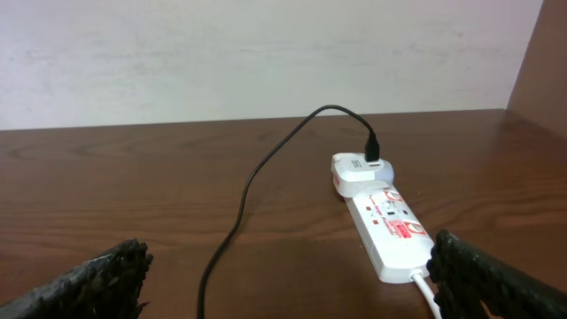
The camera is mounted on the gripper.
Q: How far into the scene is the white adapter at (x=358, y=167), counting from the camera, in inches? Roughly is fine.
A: approximately 14 inches
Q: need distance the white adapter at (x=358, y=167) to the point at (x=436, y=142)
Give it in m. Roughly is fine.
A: approximately 0.24 meters
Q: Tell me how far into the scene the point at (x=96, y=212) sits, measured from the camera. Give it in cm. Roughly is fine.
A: approximately 37 centimeters
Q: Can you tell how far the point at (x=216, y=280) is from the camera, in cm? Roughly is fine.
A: approximately 27 centimeters
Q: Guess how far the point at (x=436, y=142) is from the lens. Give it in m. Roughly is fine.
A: approximately 0.51 meters
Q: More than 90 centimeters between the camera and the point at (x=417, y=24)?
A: no
